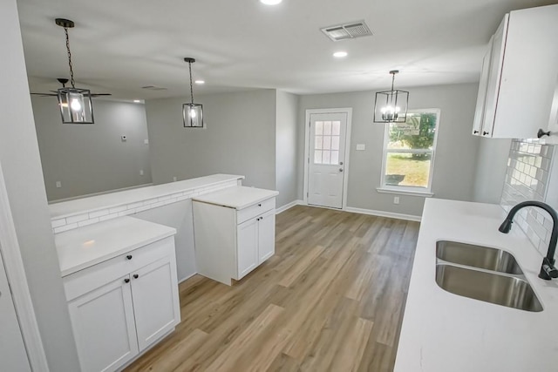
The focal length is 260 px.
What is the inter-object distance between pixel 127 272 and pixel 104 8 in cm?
172

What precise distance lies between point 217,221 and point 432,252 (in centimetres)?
196

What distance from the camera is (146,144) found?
310 inches

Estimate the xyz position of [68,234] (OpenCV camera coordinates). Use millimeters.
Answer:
(-1481, 343, 1854)

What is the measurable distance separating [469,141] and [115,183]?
8093 mm

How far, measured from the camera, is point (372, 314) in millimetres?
2365

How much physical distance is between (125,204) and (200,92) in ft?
12.1

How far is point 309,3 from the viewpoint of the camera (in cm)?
161

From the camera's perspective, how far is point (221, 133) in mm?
5539

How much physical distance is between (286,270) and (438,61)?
2.87 m

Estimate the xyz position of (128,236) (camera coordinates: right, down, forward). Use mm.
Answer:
(-1051, 353, 1842)

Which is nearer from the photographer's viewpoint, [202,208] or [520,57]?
[520,57]

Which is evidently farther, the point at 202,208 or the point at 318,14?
the point at 202,208

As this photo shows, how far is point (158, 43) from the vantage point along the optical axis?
7.73 feet

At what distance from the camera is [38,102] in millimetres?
5574

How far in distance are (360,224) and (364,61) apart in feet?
9.17

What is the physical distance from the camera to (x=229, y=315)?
235 centimetres

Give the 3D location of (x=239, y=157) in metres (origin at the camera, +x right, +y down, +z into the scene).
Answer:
(-0.81, -0.59, 5.38)

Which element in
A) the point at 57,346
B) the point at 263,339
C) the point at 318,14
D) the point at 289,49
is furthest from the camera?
the point at 289,49

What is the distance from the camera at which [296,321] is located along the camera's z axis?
2.28m

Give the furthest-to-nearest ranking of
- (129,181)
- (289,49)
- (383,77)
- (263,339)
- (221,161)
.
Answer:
(129,181), (221,161), (383,77), (289,49), (263,339)

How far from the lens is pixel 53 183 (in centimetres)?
595

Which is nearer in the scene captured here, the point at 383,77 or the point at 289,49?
the point at 289,49
